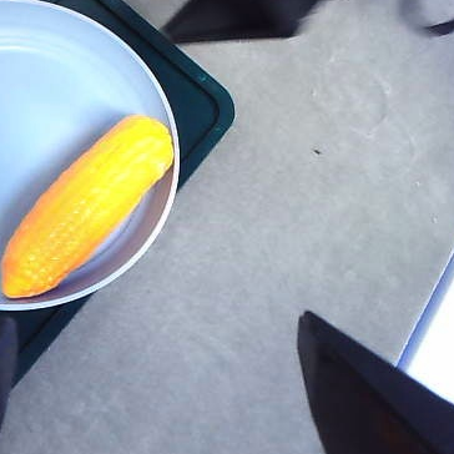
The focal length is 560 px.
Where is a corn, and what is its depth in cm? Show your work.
Pixel: (95, 193)
Edge pixels: (4, 292), (160, 122)
Apparent size = √((160 - 4)² + (292 - 122)²) = 231 px
Real size ≈ 14.1 cm
Distance from the camera = focal length × real size / apparent size = 560 × 14.1 / 231 = 34.2 cm
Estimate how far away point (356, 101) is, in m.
0.460
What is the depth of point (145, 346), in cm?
36.2
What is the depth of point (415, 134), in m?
0.464
